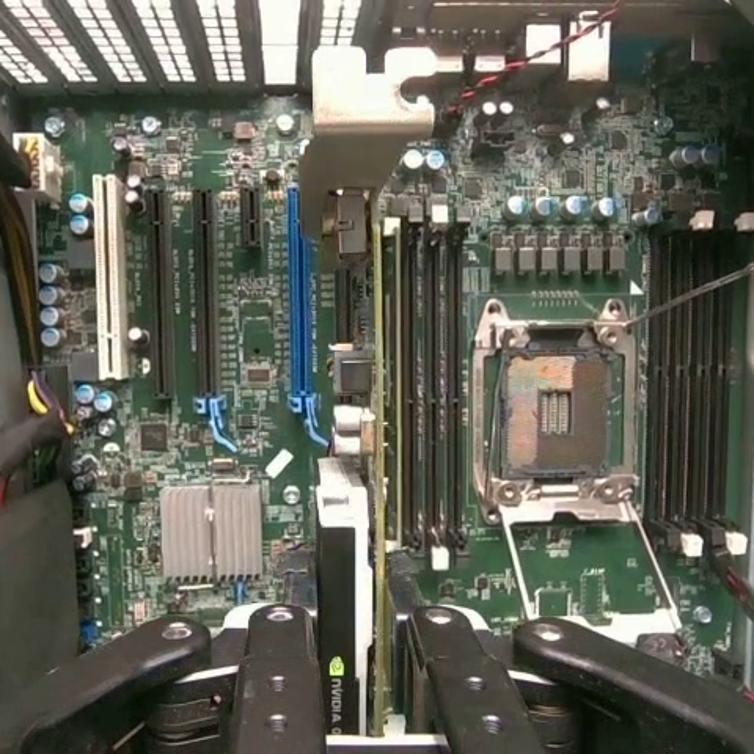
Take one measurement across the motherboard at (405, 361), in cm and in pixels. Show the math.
Actual size ≈ 31.4 cm
Edges: (46, 357), (735, 366)
Apparent size = √((735 - 46)² + (366 - 357)²) = 689 px
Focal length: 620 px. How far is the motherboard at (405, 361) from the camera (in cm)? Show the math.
Distance = focal length × actual size / apparent size = 620 × 31.4 / 689 = 28.3 cm
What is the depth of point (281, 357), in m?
0.278
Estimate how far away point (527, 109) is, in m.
0.273
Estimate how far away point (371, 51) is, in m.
0.238
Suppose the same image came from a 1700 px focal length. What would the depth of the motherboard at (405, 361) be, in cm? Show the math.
Distance = focal length × actual size / apparent size = 1700 × 31.4 / 689 = 77.5 cm
